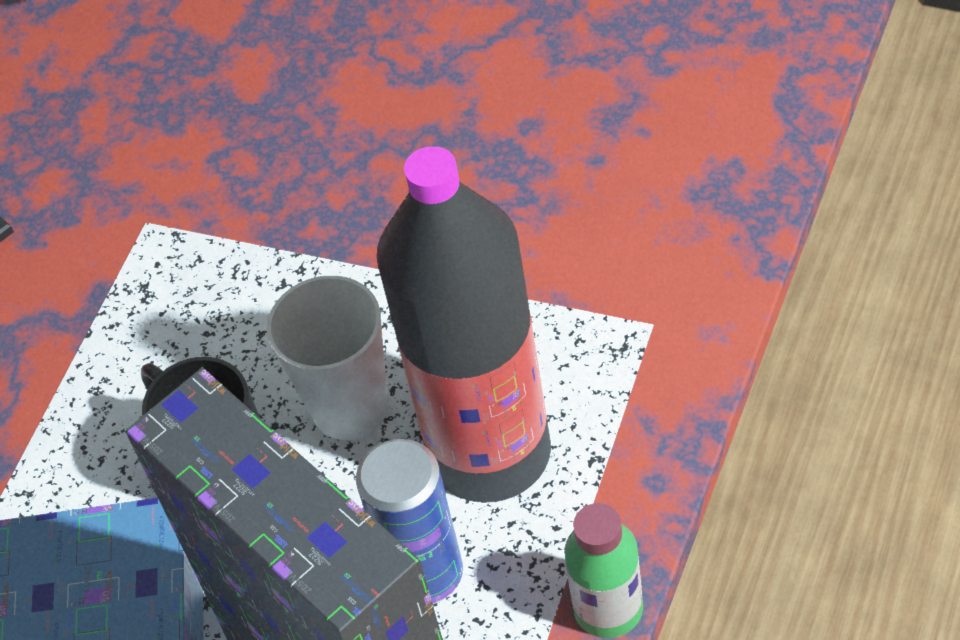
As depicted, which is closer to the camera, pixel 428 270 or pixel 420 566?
pixel 420 566

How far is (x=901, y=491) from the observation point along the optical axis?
2113 millimetres

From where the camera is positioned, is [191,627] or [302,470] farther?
[191,627]

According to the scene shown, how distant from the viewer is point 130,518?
1.313m

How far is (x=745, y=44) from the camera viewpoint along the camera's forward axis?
1.578m

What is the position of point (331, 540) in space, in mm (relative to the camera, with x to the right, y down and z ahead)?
(-76, 113, 996)

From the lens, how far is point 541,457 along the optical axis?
1.348 metres

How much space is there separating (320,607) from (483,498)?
1.262ft

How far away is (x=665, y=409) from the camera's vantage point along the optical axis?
1.383m

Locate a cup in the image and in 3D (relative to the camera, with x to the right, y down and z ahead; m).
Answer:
(329, 337), at (-0.108, 0.013, 1.392)

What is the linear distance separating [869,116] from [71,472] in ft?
4.374

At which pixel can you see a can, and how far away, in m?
(413, 508), 1.208 m

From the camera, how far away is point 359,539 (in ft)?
3.263

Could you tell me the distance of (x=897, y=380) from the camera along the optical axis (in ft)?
7.205

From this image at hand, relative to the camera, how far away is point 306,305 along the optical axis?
1.362 metres

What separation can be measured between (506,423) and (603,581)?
128 millimetres

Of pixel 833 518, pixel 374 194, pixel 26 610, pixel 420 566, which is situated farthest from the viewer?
pixel 833 518

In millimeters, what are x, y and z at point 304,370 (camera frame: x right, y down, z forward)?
(-118, 34, 1309)

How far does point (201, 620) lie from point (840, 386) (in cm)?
107.2
